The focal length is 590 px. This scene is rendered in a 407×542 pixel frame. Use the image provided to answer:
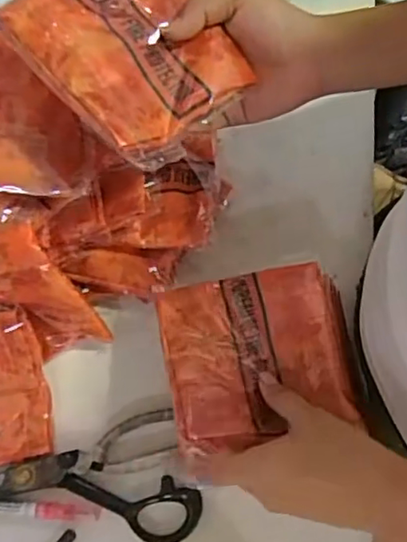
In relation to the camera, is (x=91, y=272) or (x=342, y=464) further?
(x=91, y=272)

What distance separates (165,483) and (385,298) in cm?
21.8

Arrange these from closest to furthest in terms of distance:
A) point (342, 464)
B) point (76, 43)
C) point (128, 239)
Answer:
point (342, 464) < point (76, 43) < point (128, 239)

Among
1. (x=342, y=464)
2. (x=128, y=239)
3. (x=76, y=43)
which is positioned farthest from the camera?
(x=128, y=239)

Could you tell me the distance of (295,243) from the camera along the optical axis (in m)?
0.50

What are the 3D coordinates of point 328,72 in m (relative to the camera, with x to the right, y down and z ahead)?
(0.085, -0.133, 0.386)

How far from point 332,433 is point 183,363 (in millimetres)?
113

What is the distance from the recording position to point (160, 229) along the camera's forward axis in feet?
1.49

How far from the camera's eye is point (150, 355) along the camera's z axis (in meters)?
0.48

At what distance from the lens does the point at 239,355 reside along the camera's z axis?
1.372 ft

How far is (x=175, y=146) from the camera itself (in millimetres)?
366

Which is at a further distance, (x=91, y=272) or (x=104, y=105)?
(x=91, y=272)

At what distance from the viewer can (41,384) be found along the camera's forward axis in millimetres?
474

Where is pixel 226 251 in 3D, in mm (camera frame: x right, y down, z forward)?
(22, -16, 506)

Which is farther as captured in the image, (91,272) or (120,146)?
(91,272)

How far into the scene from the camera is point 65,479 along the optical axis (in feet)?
1.51

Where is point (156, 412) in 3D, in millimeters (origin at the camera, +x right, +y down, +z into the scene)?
(-34, 112, 469)

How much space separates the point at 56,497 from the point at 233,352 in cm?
17.8

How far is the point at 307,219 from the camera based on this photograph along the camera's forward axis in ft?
1.66

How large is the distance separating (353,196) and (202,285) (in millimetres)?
160

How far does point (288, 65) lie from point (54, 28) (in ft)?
0.48

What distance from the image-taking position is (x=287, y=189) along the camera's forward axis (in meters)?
0.52
